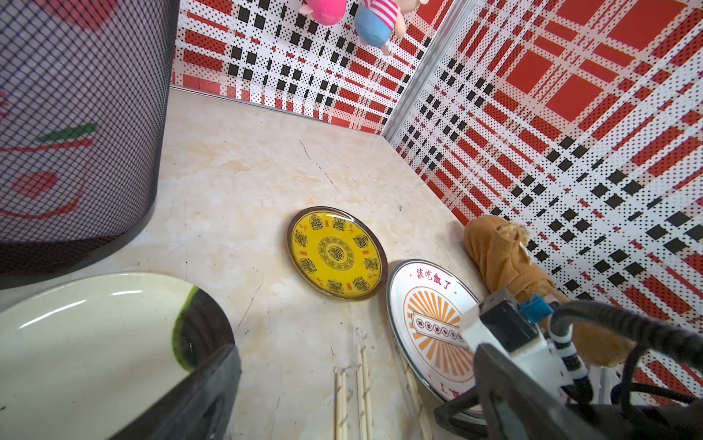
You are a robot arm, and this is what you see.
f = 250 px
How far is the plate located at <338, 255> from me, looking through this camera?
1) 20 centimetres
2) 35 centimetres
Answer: 2)
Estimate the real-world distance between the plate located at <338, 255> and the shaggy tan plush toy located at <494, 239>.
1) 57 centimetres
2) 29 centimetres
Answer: 2)
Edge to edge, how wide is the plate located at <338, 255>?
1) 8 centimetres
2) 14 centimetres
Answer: 2)
